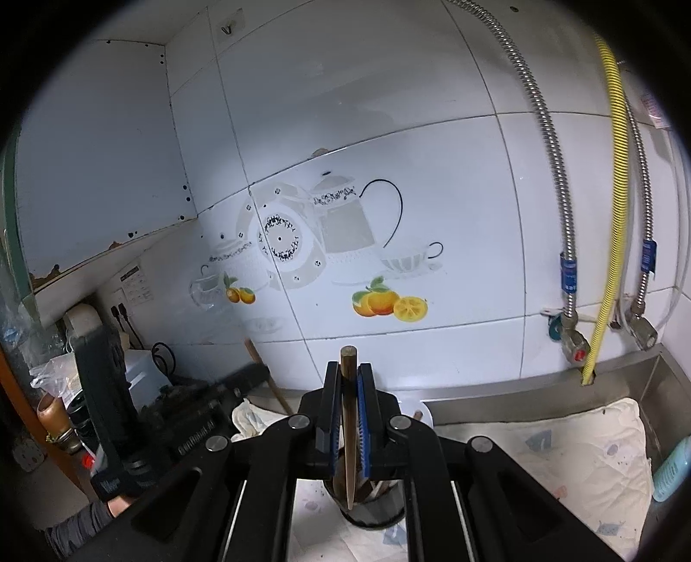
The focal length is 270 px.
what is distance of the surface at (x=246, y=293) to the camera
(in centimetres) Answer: 41.7cm
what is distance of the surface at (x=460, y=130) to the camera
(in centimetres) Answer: 22.8cm
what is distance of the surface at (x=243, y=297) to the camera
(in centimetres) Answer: 42.2cm
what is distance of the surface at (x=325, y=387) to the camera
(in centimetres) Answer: 9.9cm
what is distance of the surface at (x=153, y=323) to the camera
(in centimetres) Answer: 58.0cm
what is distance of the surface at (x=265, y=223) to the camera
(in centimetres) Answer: 35.0cm
